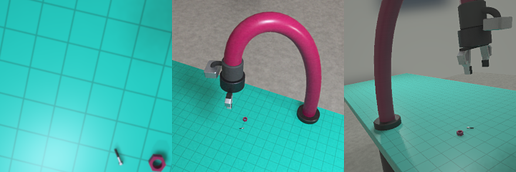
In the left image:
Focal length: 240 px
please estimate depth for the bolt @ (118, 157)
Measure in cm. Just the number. 25.4
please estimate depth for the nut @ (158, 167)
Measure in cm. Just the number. 24.5
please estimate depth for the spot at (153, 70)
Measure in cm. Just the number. 24.5
